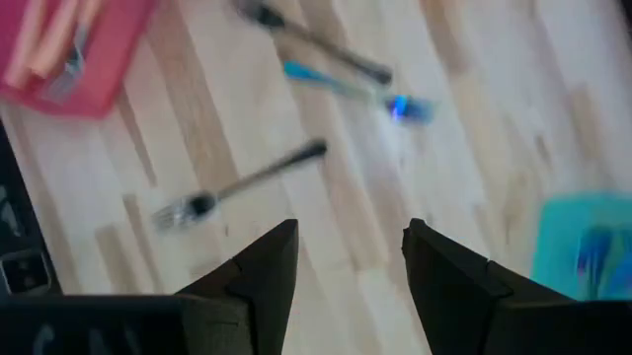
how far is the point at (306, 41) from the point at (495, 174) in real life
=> about 267 millimetres
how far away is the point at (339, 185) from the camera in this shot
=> about 364 millimetres
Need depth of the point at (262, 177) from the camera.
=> about 363 millimetres
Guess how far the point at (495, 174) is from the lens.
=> about 365 millimetres
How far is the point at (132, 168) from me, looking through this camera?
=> about 363 millimetres
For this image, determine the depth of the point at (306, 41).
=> about 370 millimetres
